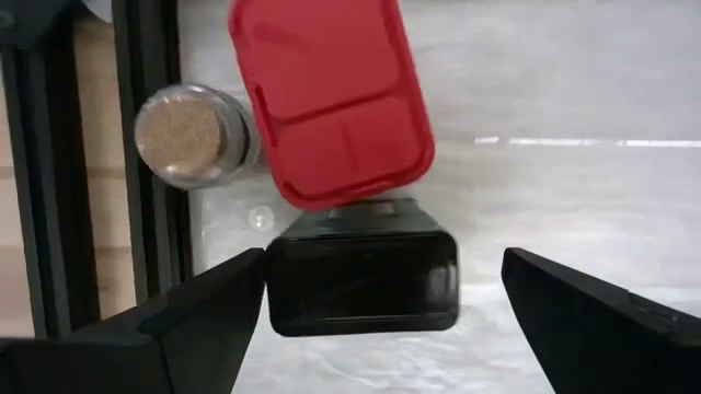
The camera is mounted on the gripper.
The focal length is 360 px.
Question: If the cork-topped jar @ (187, 135) is tapped gently on its right side as the camera sees it, so it shifts a bit, are the black block @ (362, 278) and the cork-topped jar @ (187, 135) closer together or further apart afterwards?
Answer: Further apart

Question: Which side of the cork-topped jar @ (187, 135), right or left in the camera view, faces away from the black block @ (362, 278)?
Answer: Left

Question: Which of the cork-topped jar @ (187, 135) or the black block @ (362, 278) would a wiper moving downward from the image's top border reach sooner?
Answer: The cork-topped jar

